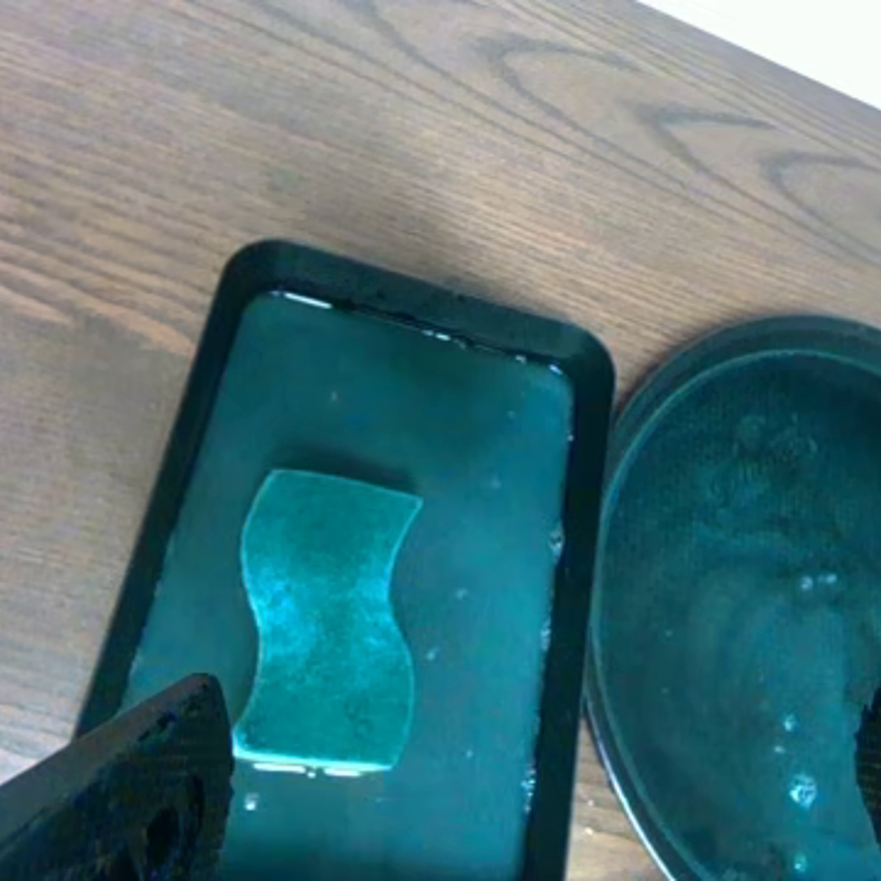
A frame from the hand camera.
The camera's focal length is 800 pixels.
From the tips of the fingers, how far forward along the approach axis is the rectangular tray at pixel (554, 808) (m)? approximately 0.165m
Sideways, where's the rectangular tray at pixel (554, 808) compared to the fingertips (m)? right by 0.003m
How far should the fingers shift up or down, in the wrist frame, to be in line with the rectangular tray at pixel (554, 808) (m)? down by 0.218m
